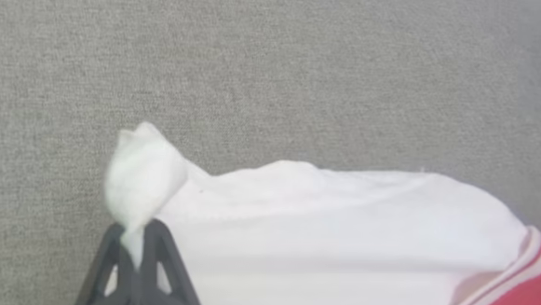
Query: Report the depth value at the spot at pixel x=517, y=73. Roughly is fine. Write numbers in words.
Result: Three hundred eighty-five millimetres
Query: From the camera's point of view, is the spot at pixel x=194, y=12 or the spot at pixel x=489, y=127 farther away?
Result: The spot at pixel x=489, y=127
Query: Depth to the spot at pixel x=204, y=49, please. Roughly is fine. Write numbers in words.
Result: Two hundred sixty millimetres
Query: delta depth the spot at pixel x=341, y=74 vs the spot at pixel x=75, y=67? Roughly is fine. Write numbers in words.
Result: Eighty millimetres
